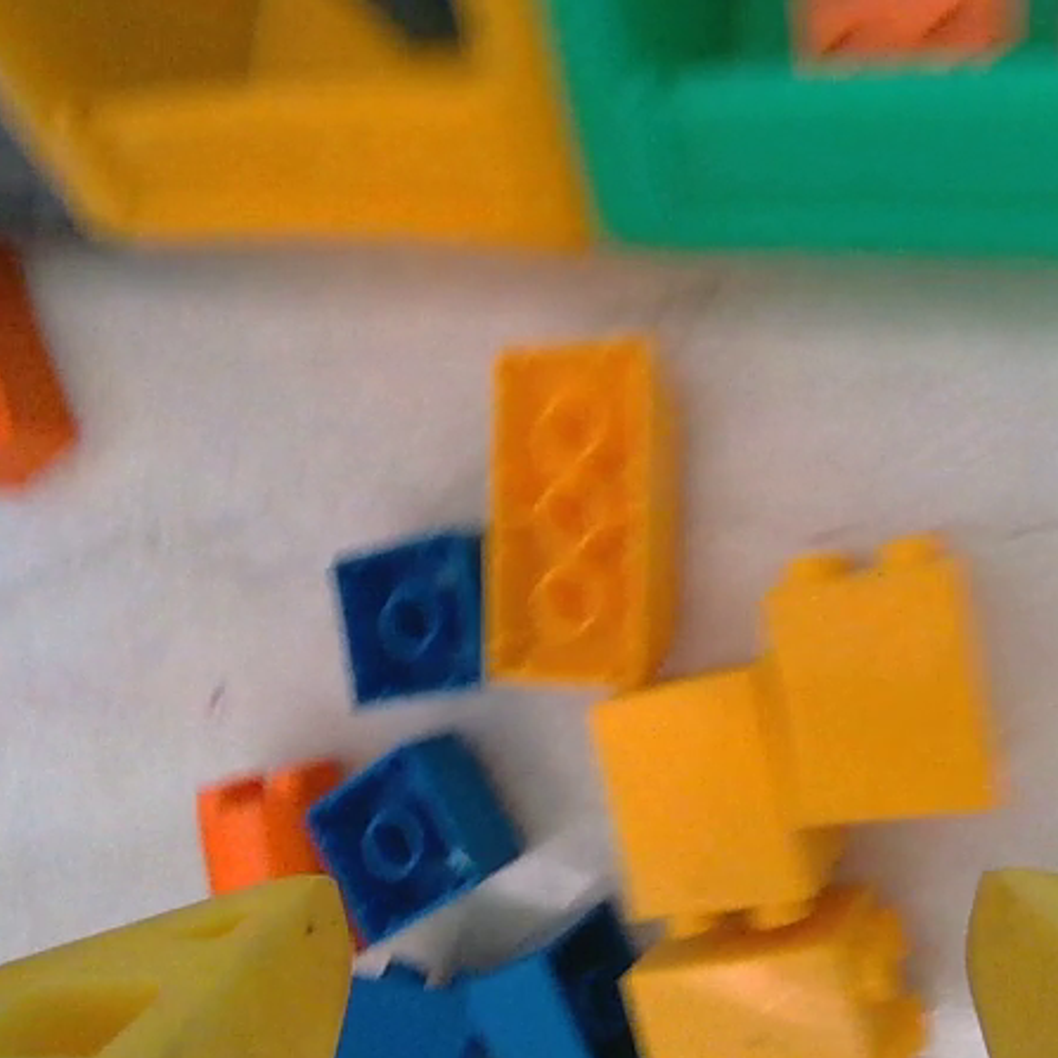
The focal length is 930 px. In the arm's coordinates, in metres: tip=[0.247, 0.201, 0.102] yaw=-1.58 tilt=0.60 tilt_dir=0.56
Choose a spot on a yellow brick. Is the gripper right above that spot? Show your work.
Yellow brick: at (585, 484)
Going straight down, the gripper lands at: (784, 802)
Error right in the picture ≈ -0.039 m
Error up in the picture ≈ 0.056 m
Picture right, in the arm's axes = (cos(yaw), sin(yaw)) = (cos(-1.58), sin(-1.58)) = (-0.009, -1.000)
Picture up, in the arm's axes = (-sin(yaw), cos(yaw)) = (1.000, -0.009)
Move = error right * picture right + error up * picture up = -0.039 * (-0.009, -1.000) + 0.056 * (1.000, -0.009) = (0.056, 0.038) m
Target = tip + move = (0.247, 0.201) + (0.056, 0.038) = (0.303, 0.239) m
Length of the move = sqrt(0.056^2 + 0.038^2) = 0.068 m
Lined up (within 0.02 m)? 0.068 >= 0.02, so no
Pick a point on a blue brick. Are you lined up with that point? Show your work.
Blue brick: at (410, 597)
Going straight down, the gripper lands at: (784, 802)
Error right in the picture ≈ -0.077 m
Error up in the picture ≈ 0.034 m
Picture right, in the arm's axes = (cos(yaw), sin(yaw)) = (cos(-1.58), sin(-1.58)) = (-0.009, -1.000)
Picture up, in the arm's axes = (-sin(yaw), cos(yaw)) = (1.000, -0.009)
Move = error right * picture right + error up * picture up = -0.077 * (-0.009, -1.000) + 0.034 * (1.000, -0.009) = (0.035, 0.077) m
Target = tip + move = (0.247, 0.201) + (0.035, 0.077) = (0.282, 0.278) m
Length of the move = sqrt(0.035^2 + 0.077^2) = 0.085 m
Lined up (within 0.02 m)? 0.085 >= 0.02, so no
